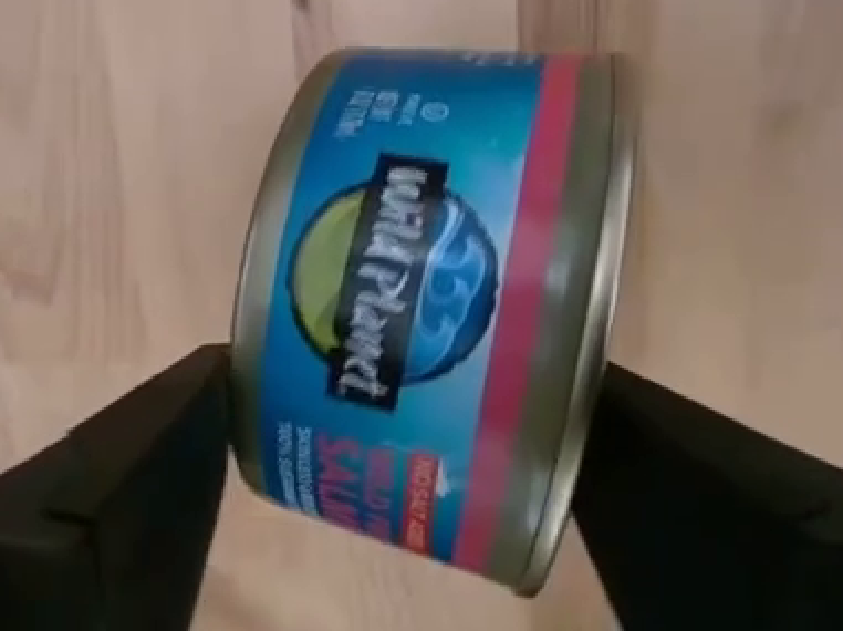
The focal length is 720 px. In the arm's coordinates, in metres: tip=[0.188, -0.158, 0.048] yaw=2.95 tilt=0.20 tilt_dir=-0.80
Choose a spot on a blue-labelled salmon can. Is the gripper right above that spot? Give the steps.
Blue-labelled salmon can: at (434, 242)
Where the gripper would land: (381, 388)
Error right in the image ~ 0.008 m
Error up in the image ~ 0.027 m
Image right, in the arm's axes = (cos(yaw), sin(yaw)) = (cos(2.95), sin(2.95)) = (-0.982, 0.190)
Image up, in the arm's axes = (-sin(yaw), cos(yaw)) = (-0.190, -0.982)
Move = error right * image right + error up * image up = 0.008 * (-0.982, 0.190) + 0.027 * (-0.190, -0.982) = (-0.013, -0.025) m
Goal = tip + move = (0.188, -0.158) + (-0.013, -0.025) = (0.175, -0.183) m
Length of the move = sqrt((-0.013)**2 + (-0.025)**2) = 0.028 m
Lined up (within 0.02 m)? 0.028 >= 0.02, so no
